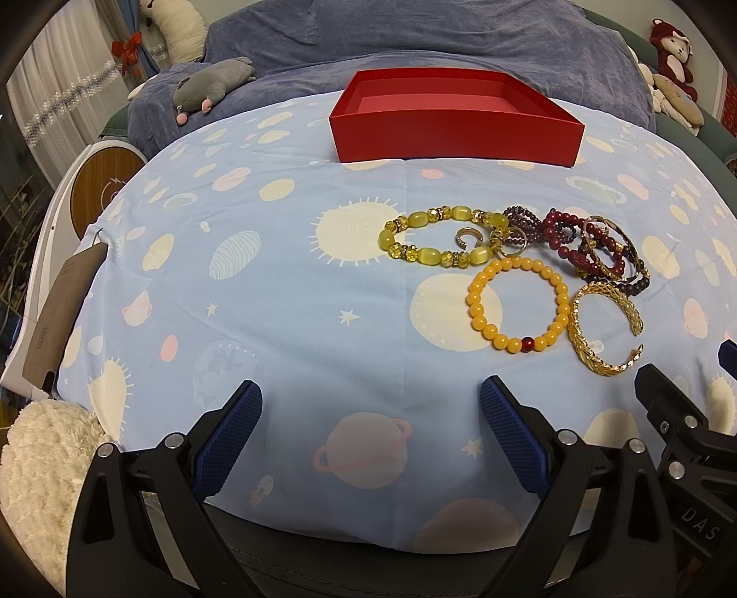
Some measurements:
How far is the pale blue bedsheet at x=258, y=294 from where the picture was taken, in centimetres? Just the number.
16.7
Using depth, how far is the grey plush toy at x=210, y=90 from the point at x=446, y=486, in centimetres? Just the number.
127.4
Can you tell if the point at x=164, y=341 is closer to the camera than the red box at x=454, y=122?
yes
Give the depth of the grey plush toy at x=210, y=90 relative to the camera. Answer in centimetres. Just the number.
74.3
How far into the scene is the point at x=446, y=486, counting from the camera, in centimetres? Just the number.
9.6
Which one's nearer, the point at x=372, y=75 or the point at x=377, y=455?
point at x=377, y=455
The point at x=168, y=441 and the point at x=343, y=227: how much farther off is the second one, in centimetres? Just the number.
12.9
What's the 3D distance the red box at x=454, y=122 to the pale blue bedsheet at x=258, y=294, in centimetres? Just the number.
20.5
